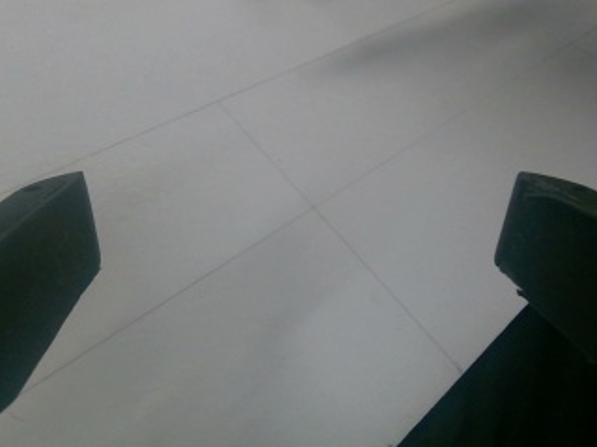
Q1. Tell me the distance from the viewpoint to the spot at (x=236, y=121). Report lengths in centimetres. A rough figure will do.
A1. Close to 24 centimetres.

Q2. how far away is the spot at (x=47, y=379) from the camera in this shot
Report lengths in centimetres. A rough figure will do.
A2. Somewhere near 15 centimetres.

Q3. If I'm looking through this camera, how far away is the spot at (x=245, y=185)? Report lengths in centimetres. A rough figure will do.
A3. Maybe 22 centimetres.

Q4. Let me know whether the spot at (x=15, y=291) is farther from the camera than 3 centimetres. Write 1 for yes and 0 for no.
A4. 1

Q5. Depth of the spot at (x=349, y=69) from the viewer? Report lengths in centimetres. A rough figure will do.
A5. Around 29 centimetres.

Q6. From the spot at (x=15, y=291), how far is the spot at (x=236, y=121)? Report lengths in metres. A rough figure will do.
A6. Close to 0.19 metres.

